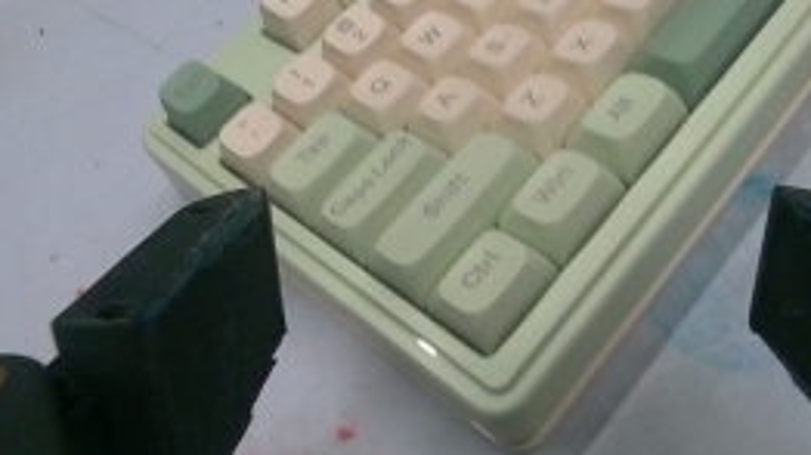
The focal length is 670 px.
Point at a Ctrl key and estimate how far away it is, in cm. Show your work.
Position in the image: (493, 283)
Endpoints: (456, 331), (524, 246)
Size in pixels = √((524 − 456)² + (331 − 246)²) = 109 px
Physical size ≈ 2.1 cm
Depth = focal length × physical size / size in pixels = 670 × 2.1 / 109 = 12.9 cm
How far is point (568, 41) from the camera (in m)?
0.156
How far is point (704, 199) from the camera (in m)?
0.145
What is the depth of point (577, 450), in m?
0.139
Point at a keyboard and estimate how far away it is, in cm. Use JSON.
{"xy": [499, 94], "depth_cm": 15.9}
